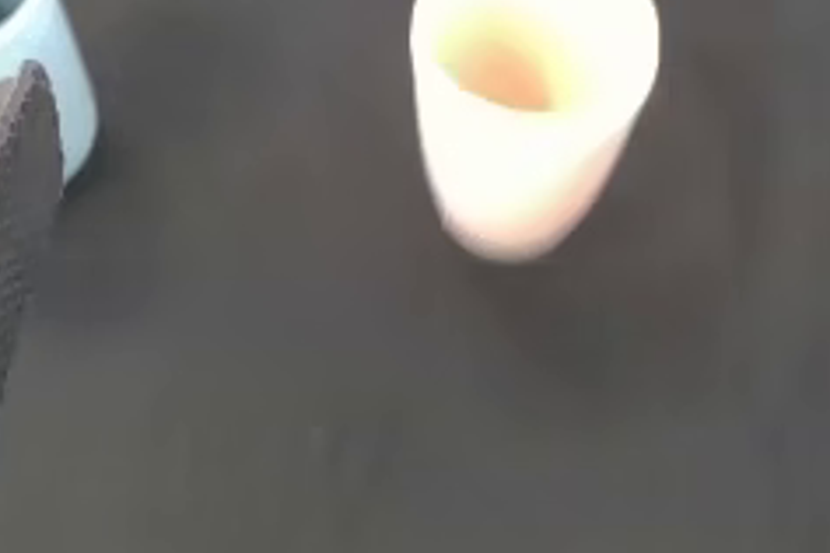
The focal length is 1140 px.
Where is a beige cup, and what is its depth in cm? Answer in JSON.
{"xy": [530, 15], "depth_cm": 40.2}
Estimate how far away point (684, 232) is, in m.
0.444
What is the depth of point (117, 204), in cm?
45.2
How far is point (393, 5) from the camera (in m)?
0.501
